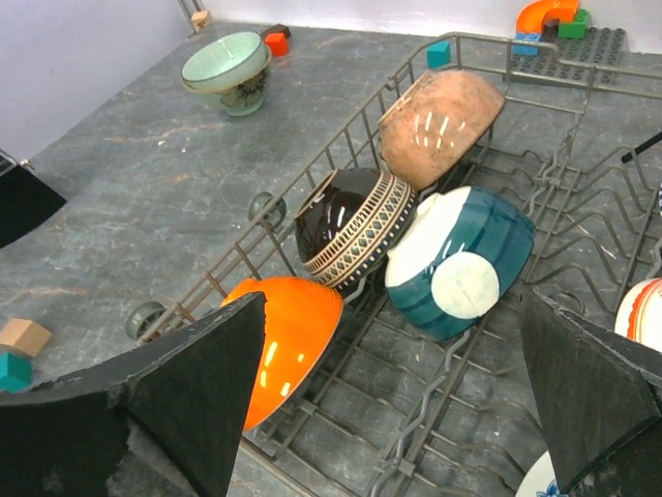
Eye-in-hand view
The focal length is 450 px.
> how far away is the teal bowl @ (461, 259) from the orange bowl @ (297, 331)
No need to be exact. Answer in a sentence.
The distance separating the orange bowl @ (297, 331) and the teal bowl @ (461, 259) is roughly 4 in.
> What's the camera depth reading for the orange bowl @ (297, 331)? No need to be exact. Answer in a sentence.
The z-distance from the camera to the orange bowl @ (297, 331) is 11 in.
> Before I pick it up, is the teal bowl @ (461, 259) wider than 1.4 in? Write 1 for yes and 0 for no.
1
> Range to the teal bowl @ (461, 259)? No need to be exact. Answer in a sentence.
Measured from the camera, the teal bowl @ (461, 259) is 11 in away.
